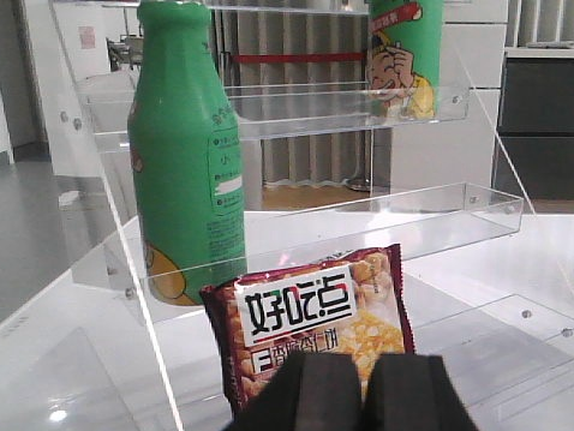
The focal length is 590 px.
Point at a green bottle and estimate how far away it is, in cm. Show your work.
Position in the image: (181, 120)
Edge pixels: (130, 157), (238, 144)
Size in pixels = sqrt((238 - 130)^2 + (157 - 144)^2) = 109 px
Physical size ≈ 6.3 cm
Distance from the camera = focal length * physical size / size in pixels = 590 * 6.3 / 109 = 34.1 cm
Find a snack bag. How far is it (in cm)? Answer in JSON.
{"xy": [339, 303], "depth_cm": 38.2}
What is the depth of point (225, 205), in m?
0.368
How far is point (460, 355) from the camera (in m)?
0.523
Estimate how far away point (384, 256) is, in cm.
40.8
